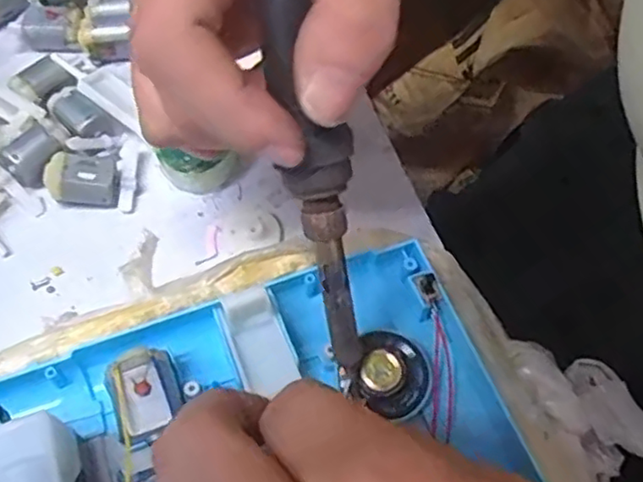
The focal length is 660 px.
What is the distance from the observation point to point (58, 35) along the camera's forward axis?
30.7cm

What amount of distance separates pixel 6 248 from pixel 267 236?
10.5cm

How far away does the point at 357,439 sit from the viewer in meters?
0.136

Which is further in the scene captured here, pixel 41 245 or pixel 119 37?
pixel 119 37

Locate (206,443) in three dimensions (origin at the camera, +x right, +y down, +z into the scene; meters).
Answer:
(-0.026, 0.045, 0.146)

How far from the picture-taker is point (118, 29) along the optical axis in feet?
0.992

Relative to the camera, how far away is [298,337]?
22.1 cm

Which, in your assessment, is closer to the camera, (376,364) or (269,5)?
(269,5)

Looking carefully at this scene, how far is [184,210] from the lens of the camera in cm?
27.8

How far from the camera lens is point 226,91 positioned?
0.505 feet

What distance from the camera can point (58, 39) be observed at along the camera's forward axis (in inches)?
12.16

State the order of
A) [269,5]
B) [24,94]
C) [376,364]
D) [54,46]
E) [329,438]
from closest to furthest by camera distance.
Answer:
[329,438]
[269,5]
[376,364]
[24,94]
[54,46]

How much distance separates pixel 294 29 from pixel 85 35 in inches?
6.95

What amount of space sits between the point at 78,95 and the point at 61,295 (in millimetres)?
87

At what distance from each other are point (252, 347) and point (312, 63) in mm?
97

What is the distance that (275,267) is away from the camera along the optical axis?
22.2cm

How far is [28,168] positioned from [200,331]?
0.115m

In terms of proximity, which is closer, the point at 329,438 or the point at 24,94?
the point at 329,438

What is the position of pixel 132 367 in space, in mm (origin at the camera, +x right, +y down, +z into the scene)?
(-57, 38, 196)

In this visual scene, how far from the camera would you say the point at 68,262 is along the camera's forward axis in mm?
263

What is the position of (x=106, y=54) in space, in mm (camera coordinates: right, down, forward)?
(-101, -88, 308)

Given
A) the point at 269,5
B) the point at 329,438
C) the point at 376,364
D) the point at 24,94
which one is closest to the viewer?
the point at 329,438

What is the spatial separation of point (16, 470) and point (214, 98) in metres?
0.102
